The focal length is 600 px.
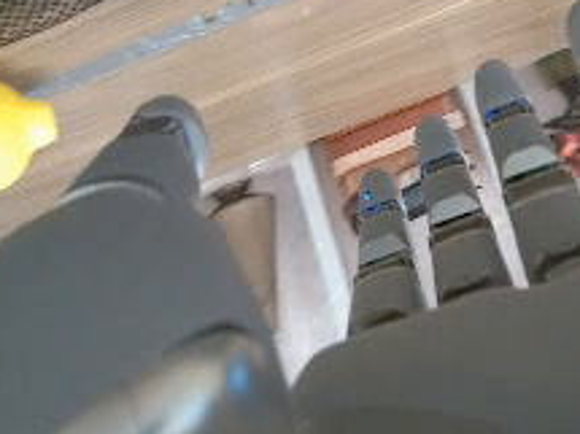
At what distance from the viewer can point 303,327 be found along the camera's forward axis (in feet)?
1.80

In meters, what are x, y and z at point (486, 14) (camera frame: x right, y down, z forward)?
(0.141, -0.132, 0.403)

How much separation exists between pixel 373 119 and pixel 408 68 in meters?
0.10

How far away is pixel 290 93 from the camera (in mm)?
440

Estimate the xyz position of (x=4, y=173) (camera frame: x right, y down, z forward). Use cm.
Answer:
(-13.6, -2.1, 30.4)

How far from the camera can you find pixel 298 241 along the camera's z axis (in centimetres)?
56.0

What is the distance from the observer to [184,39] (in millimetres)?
324

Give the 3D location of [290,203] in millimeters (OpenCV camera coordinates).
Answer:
(3, -14, 566)

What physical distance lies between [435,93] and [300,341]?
0.24m

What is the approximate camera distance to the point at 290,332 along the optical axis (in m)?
0.55

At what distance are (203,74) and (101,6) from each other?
9.9 centimetres

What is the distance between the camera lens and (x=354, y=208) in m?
0.54

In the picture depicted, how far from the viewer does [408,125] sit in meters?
0.54

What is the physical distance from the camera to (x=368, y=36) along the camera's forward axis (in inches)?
14.98

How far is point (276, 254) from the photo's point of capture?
56.5 cm
